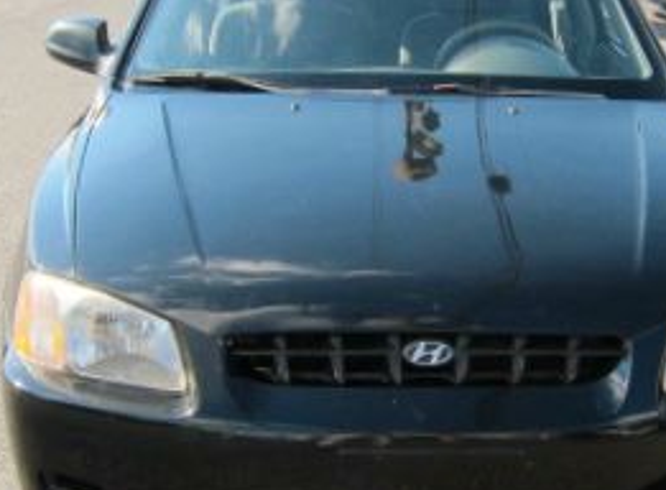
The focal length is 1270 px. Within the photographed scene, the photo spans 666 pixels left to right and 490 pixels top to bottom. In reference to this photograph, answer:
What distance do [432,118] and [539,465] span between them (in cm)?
115

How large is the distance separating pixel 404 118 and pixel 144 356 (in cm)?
105

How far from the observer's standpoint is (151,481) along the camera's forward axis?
2.37 meters

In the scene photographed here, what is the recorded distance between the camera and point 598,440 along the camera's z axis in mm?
2264

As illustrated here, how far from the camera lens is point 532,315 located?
2337mm

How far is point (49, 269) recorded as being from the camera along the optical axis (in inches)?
102

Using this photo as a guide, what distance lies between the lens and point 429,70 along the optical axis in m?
3.52

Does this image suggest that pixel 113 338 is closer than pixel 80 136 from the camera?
Yes

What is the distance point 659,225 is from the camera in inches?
104

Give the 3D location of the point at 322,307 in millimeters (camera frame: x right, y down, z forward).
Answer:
(-17, 114, 2348)

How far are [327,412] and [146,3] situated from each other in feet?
6.25

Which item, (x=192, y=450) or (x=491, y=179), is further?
(x=491, y=179)

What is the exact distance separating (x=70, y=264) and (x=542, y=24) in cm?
176

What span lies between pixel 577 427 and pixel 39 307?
3.54ft

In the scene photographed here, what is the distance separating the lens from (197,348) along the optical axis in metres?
2.37

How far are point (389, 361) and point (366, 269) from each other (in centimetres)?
20

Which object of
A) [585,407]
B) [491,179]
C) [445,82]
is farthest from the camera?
[445,82]

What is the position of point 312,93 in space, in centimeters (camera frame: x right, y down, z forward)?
(-5, -40, 336)

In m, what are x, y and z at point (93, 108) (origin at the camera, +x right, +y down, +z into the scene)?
(-0.63, -0.36, 3.42)

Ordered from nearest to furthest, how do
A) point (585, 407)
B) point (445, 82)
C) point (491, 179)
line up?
point (585, 407), point (491, 179), point (445, 82)

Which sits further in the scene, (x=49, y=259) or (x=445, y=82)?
(x=445, y=82)

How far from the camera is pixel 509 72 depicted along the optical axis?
3.51 meters

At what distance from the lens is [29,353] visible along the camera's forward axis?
2.55 m
